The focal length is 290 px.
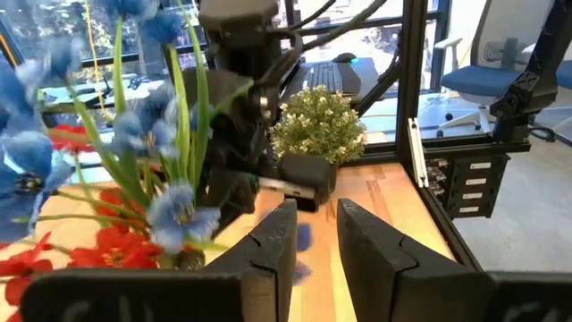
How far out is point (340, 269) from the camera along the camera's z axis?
18.09 inches

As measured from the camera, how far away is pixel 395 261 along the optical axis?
0.061 metres

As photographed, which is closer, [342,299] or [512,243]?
[342,299]

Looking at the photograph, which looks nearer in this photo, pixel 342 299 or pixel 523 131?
pixel 342 299

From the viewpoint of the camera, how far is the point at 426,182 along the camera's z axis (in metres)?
0.609

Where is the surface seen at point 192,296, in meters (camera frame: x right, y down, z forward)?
(-0.012, 0.017, 0.036)

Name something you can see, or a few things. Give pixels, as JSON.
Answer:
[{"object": "blossoms", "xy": [115, 250]}]

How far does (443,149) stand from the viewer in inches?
26.83

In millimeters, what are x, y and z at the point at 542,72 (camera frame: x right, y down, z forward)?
(492, -176, 553)

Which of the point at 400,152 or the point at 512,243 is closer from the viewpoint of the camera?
the point at 400,152

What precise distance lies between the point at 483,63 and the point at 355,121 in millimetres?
2409

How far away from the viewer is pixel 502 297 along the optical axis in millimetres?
35

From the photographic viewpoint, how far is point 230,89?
21.0 centimetres

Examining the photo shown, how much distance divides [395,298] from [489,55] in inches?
111.66

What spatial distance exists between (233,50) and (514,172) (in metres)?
2.322

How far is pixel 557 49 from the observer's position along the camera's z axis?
20.78 inches

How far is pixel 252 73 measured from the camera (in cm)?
24.9

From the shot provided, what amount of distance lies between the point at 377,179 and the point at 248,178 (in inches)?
19.32
